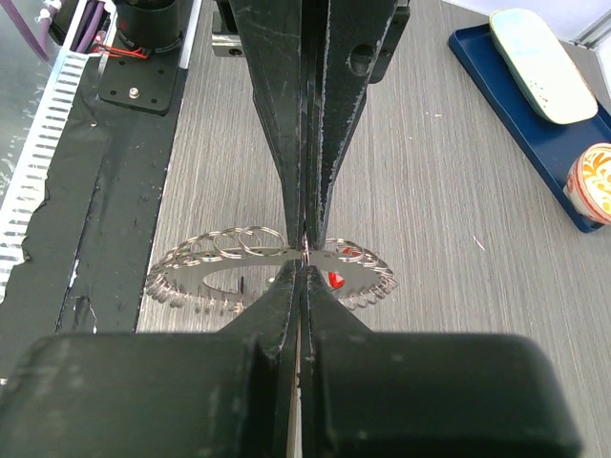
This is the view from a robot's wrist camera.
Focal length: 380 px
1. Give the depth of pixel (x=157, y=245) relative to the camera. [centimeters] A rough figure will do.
35
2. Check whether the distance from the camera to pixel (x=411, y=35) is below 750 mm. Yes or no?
Yes.
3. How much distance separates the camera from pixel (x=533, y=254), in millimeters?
480
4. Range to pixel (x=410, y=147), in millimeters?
482
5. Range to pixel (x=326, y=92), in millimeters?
118
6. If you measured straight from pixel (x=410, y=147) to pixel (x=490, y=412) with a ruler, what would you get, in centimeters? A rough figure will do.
48
